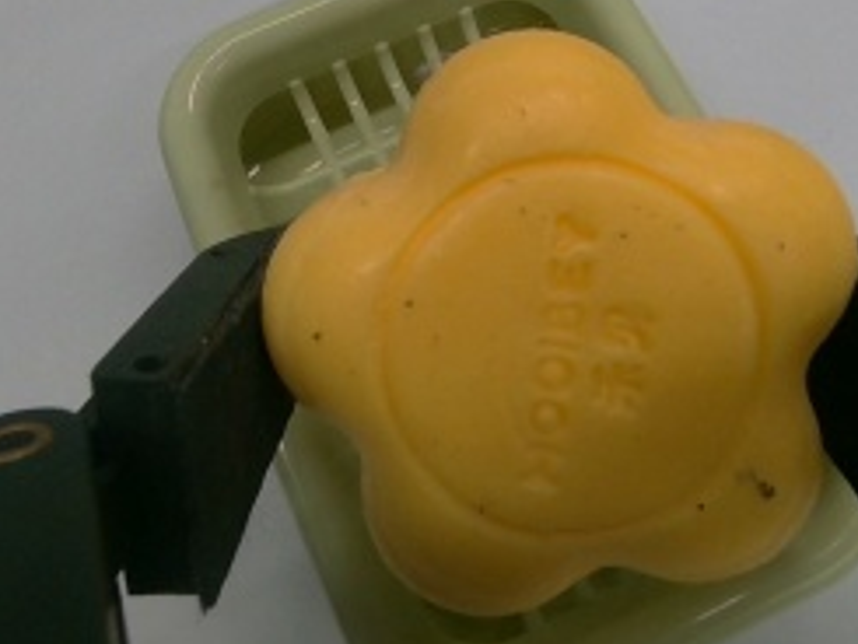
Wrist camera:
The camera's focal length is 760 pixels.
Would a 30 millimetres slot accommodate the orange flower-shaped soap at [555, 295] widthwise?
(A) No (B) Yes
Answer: A
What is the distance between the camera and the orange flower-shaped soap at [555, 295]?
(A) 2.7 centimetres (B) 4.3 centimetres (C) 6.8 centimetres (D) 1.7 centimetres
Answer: C
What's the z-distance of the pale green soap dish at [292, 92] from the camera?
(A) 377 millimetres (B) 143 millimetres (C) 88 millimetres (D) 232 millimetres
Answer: B
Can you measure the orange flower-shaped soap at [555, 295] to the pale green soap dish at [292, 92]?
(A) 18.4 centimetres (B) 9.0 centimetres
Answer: B
